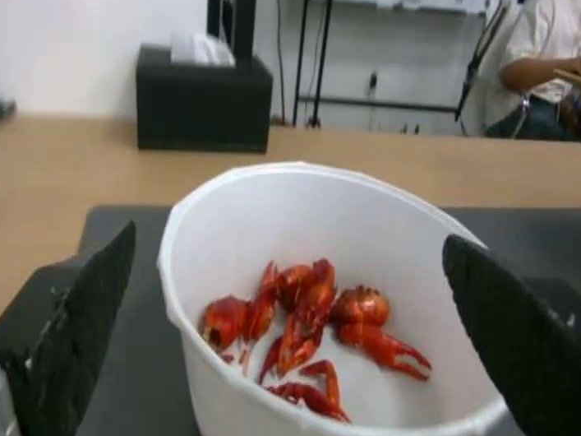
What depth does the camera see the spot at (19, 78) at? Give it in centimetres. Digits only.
61.1
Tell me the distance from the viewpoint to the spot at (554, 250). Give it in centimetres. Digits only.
55.1
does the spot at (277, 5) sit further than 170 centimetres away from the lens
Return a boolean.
true
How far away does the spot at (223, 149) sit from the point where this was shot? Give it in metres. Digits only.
0.615
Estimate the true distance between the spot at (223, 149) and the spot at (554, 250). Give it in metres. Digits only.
0.467
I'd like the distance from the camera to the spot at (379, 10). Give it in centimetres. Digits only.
295.1
